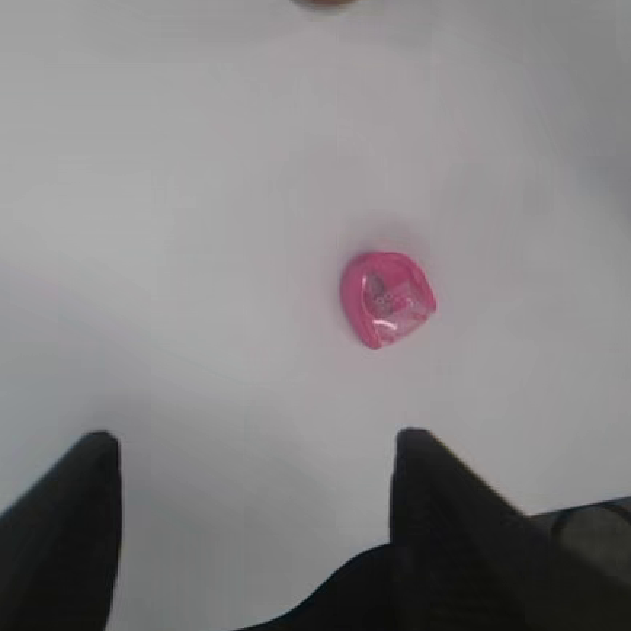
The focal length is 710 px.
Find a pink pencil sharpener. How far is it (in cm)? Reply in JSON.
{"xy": [388, 298], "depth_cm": 31.3}
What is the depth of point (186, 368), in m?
0.305
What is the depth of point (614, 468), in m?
0.367
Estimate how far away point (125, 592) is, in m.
0.301
